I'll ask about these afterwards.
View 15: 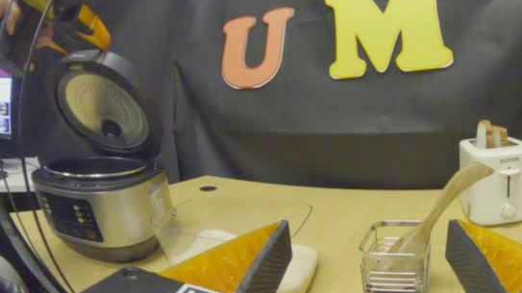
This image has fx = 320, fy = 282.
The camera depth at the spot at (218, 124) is 1238mm.
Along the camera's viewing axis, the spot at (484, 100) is 589mm out.
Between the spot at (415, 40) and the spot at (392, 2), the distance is 149mm.
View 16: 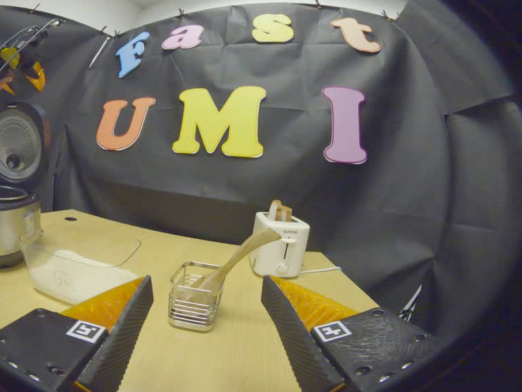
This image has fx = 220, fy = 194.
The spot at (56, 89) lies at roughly 691mm from the camera.
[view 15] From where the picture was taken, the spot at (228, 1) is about 1194mm away.
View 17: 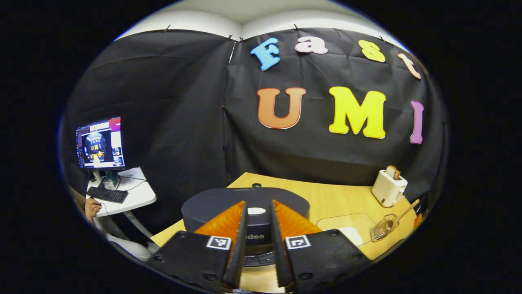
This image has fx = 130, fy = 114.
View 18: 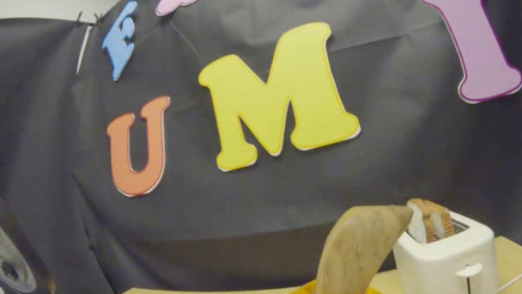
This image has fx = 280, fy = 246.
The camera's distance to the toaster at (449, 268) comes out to 263mm.
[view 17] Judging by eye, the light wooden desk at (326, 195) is 542mm from the camera.
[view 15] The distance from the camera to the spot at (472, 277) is 93mm.
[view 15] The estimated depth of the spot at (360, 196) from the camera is 815mm.
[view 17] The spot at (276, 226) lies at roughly 84mm from the camera.
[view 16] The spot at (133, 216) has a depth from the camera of 847mm.
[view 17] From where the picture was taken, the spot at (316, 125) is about 630mm away.
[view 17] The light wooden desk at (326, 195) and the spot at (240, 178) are 523mm apart.
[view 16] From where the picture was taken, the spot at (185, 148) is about 807mm away.
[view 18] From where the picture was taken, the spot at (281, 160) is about 608mm away.
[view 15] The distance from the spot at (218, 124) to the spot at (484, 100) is 942mm.
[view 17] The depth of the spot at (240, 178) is 799mm.
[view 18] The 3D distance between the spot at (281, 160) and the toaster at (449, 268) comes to 415mm.
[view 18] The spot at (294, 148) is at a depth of 596mm.
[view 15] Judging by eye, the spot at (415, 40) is 680mm from the camera.
